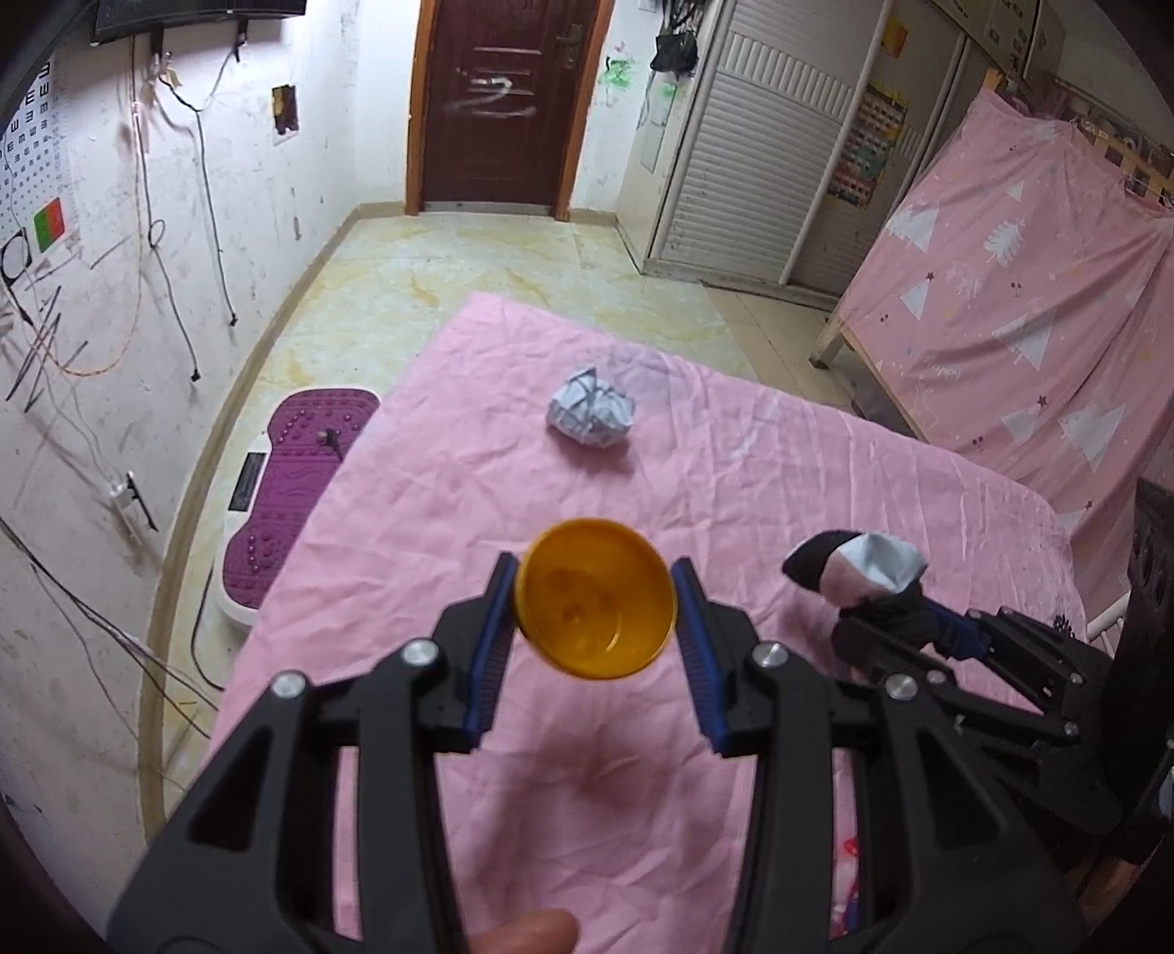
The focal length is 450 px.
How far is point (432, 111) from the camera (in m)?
1.65
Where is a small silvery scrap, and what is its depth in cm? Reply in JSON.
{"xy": [588, 409], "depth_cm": 20.1}
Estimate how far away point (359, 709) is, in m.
0.06
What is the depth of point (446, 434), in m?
0.20
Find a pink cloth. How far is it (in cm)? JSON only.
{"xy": [593, 803], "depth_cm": 11.8}
